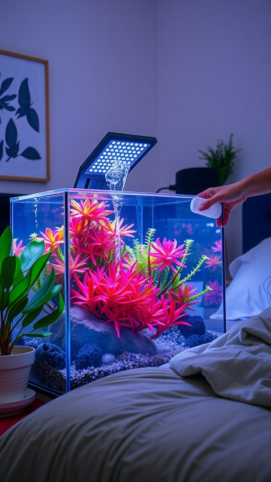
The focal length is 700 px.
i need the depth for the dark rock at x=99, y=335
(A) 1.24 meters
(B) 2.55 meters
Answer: (A)
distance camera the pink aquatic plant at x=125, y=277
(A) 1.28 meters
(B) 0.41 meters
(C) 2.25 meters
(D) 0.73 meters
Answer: (A)
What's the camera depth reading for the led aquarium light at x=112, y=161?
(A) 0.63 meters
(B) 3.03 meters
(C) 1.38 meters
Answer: (C)
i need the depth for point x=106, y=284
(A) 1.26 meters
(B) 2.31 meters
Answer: (A)
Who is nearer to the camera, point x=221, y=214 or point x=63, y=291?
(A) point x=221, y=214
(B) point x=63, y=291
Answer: (B)
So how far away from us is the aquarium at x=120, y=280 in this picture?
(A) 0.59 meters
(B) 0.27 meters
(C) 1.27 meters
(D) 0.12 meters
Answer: (C)
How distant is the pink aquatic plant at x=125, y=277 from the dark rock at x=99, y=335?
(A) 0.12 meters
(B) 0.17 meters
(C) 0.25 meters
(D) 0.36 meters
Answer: (A)
